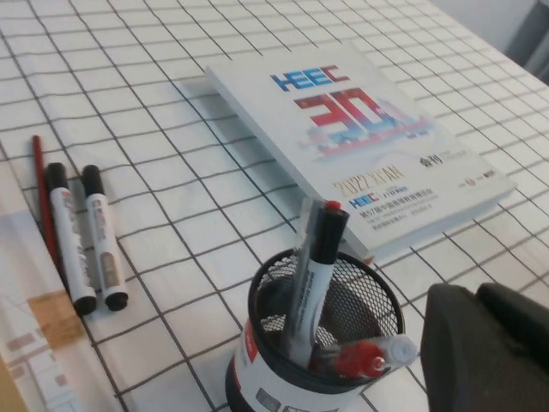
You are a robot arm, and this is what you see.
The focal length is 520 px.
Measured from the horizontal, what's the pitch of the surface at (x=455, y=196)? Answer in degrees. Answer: 1
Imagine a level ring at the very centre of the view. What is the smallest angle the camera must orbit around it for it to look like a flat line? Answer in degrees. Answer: 43
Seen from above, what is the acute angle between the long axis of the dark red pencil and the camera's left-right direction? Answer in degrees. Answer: 68
